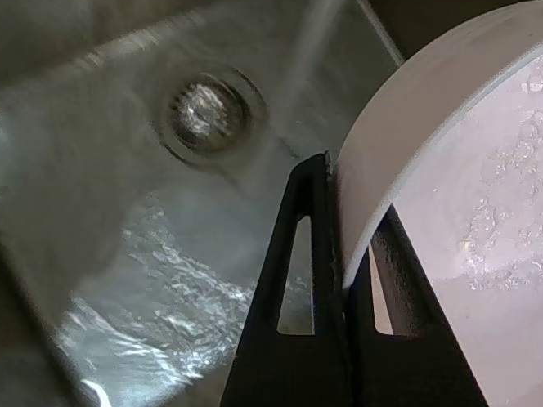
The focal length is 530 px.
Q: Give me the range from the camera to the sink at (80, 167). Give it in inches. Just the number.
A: 20.3
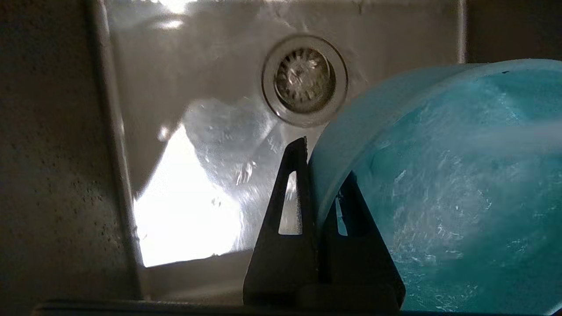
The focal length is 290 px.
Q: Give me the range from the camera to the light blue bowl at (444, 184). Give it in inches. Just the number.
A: 6.4
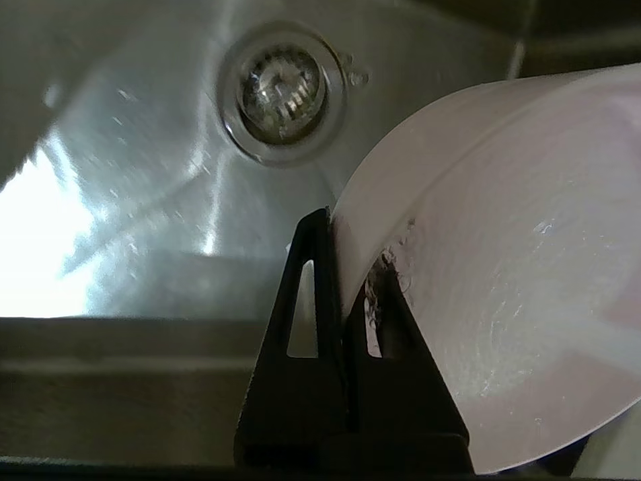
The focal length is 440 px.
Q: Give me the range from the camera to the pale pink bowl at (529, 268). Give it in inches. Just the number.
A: 6.4
